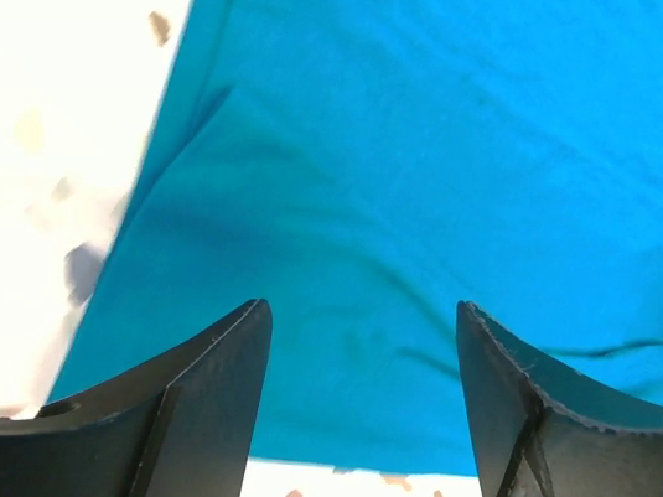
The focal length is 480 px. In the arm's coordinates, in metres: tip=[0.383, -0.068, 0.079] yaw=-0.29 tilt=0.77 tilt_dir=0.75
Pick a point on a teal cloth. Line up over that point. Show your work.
Teal cloth: pixel (414, 122)
Spot straight below the gripper: (295, 258)
Error right in the image ≈ 0.058 m
Error up in the image ≈ 0.059 m
Image right, in the arm's axes = (cos(yaw), sin(yaw)) = (cos(-0.29), sin(-0.29)) = (0.958, -0.286)
Image up, in the arm's axes = (-sin(yaw), cos(yaw)) = (0.286, 0.958)
Move = error right * image right + error up * image up = 0.058 * (0.958, -0.286) + 0.059 * (0.286, 0.958) = (0.072, 0.040) m
Target = tip + move = (0.383, -0.068) + (0.072, 0.040) = (0.455, -0.028) m
Distance to move = sqrt(0.072^2 + 0.040^2) = 0.082 m
Lined up before moving (within 0.02 m)? 0.082 >= 0.02, so no
